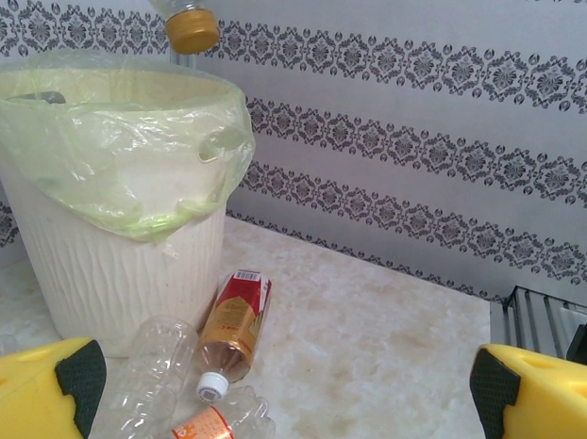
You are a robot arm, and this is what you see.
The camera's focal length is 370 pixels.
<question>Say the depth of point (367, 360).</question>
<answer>48.1 cm</answer>
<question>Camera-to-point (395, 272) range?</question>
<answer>67.0 cm</answer>
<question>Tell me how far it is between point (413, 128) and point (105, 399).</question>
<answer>59.6 cm</answer>
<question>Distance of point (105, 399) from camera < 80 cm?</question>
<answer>yes</answer>
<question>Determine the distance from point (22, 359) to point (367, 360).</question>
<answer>45.9 cm</answer>
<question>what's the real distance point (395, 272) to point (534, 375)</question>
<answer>61.5 cm</answer>
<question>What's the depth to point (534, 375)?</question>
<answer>7.4 cm</answer>
